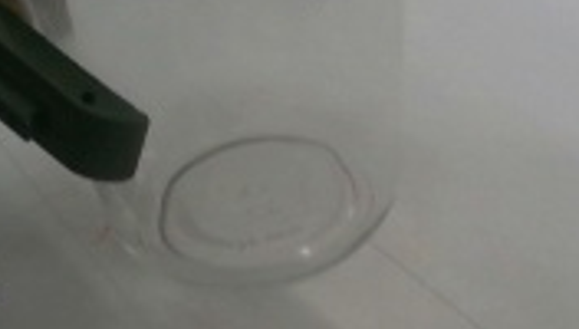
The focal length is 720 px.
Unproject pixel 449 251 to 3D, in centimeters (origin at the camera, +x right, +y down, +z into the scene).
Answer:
(6.4, 3.5, 28.6)

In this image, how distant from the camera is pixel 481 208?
0.989 ft

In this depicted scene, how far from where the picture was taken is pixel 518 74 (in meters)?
0.372

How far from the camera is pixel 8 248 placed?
0.319 m

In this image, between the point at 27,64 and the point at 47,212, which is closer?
the point at 27,64

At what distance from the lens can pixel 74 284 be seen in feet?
0.977

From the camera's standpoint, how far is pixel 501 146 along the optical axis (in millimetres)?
331

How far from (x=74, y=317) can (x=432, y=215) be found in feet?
0.505

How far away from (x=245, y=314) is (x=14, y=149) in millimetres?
176

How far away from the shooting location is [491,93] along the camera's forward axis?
36.2 cm

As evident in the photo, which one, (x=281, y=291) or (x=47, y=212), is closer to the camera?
(x=281, y=291)

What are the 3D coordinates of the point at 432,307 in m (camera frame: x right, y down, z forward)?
(0.054, 0.054, 0.264)

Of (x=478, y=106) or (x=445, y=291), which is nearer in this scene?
(x=445, y=291)

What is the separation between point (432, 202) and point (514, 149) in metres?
0.051

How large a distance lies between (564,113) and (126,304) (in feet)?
0.718

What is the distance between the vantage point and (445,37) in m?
0.406

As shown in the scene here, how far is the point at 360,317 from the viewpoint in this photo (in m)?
0.266
